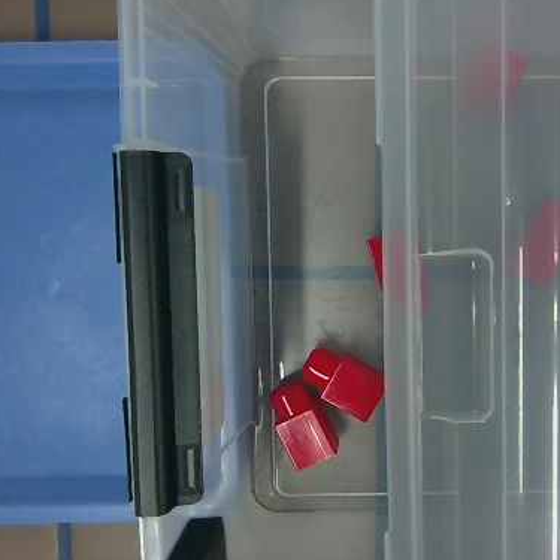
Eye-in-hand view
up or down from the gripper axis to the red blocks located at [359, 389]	down
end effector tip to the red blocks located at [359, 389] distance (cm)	31
